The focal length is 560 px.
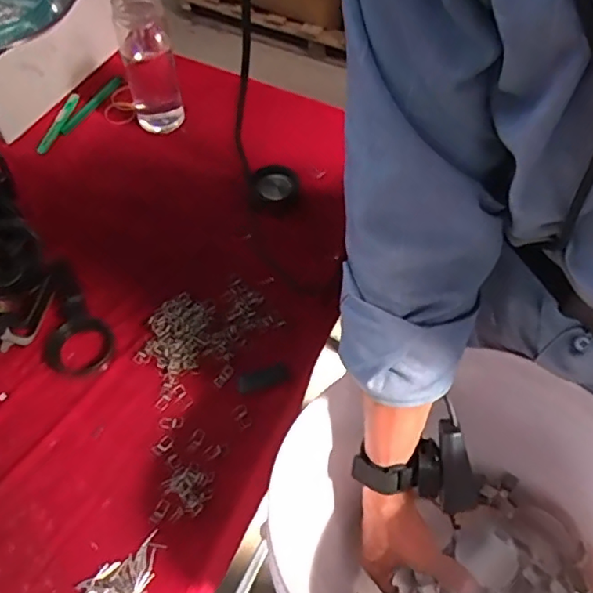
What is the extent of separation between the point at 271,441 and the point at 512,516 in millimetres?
250

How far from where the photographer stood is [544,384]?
0.442 m

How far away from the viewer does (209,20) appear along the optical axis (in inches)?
70.65

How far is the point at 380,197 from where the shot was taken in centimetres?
31.4

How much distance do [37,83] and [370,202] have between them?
62.7cm

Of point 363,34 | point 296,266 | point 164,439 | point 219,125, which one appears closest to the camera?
point 363,34

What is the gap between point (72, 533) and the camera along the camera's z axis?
53.4cm

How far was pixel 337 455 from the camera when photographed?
50.1 cm

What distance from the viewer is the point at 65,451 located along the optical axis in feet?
1.913

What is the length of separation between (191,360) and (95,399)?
11.1 cm

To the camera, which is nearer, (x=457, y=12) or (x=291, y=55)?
(x=457, y=12)

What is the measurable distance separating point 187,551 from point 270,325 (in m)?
0.256

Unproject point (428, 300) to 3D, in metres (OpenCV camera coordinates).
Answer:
(0.086, 0.003, 0.367)

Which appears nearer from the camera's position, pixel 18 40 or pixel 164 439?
pixel 164 439

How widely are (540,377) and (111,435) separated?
427 mm

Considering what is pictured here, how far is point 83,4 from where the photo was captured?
2.470ft

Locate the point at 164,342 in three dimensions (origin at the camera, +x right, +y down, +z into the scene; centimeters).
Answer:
(-15.1, 5.3, 63.0)

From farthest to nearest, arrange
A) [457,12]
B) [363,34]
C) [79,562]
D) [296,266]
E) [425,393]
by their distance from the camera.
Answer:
[296,266]
[79,562]
[425,393]
[363,34]
[457,12]

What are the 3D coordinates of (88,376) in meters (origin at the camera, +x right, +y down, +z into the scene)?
(-0.233, 0.090, 0.619)

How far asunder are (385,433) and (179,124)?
1.879 feet

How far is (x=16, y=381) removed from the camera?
61.9 centimetres

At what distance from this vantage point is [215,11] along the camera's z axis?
177.2 centimetres

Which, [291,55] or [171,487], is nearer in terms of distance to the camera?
[171,487]
